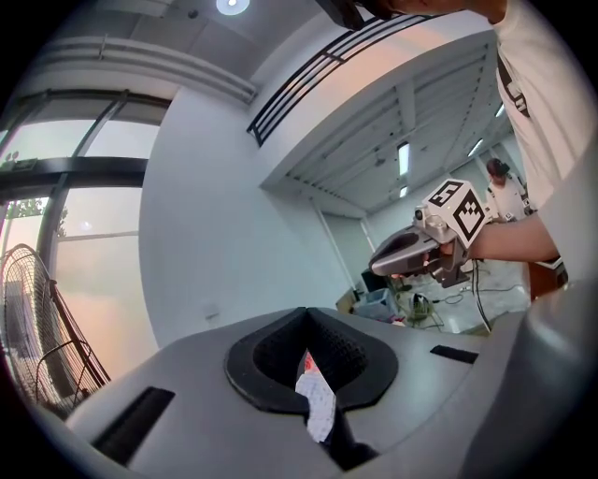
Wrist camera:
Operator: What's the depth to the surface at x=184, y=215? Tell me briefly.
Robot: Estimated at 2.8 ft.
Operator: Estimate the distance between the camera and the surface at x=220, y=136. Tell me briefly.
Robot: Maybe 4.7 ft.
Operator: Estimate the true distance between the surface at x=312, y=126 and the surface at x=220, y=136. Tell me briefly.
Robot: Estimated: 4.1 ft.
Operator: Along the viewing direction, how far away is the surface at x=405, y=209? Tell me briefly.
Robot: I'd say 15.0 ft.
